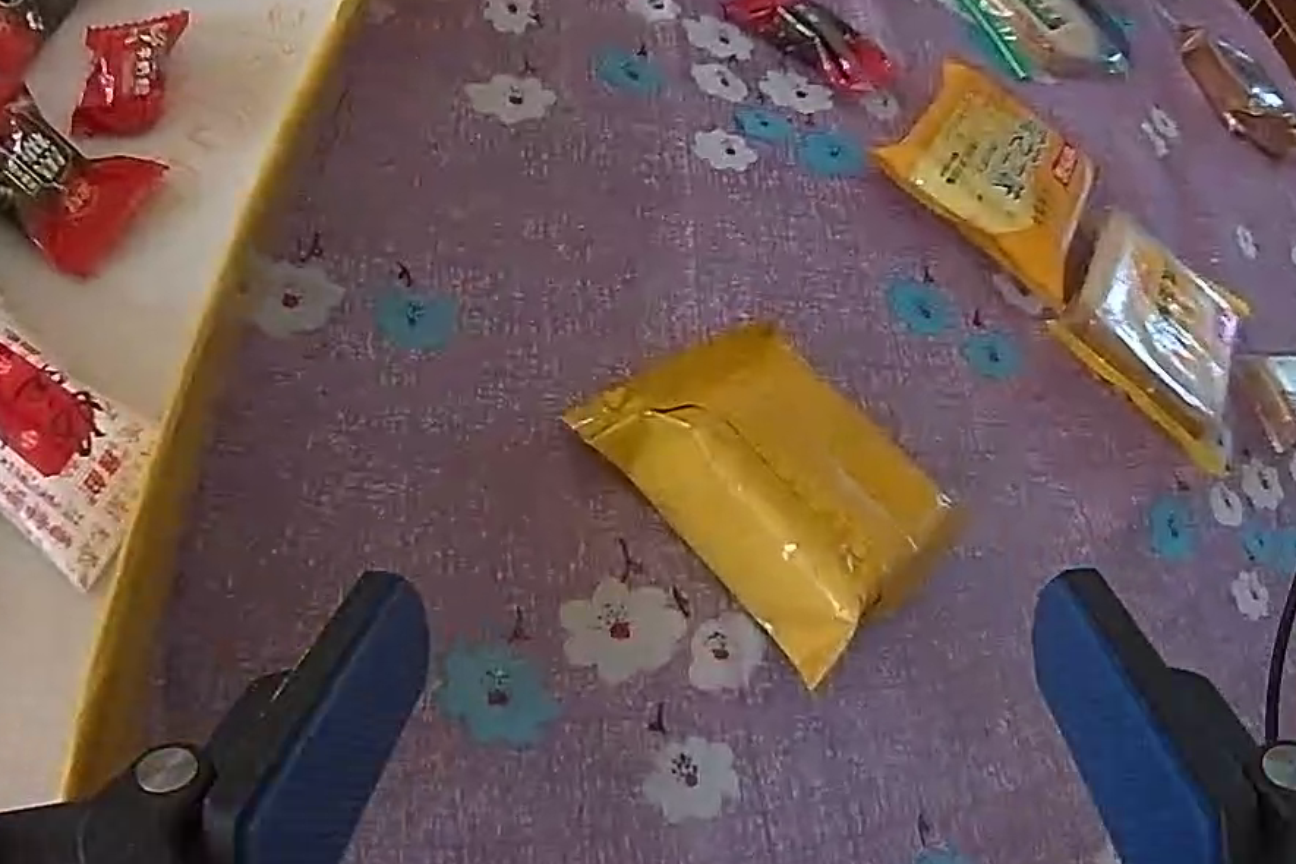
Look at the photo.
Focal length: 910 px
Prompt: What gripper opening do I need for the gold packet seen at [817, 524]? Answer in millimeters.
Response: 50 millimeters.

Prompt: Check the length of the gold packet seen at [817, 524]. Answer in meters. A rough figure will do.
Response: 0.07 meters.

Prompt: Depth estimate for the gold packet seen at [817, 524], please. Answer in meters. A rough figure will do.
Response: 0.18 meters.

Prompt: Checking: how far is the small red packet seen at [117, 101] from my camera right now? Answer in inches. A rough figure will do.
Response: 7 inches.

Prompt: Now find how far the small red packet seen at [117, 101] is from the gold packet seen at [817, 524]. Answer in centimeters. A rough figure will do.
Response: 20 centimeters.

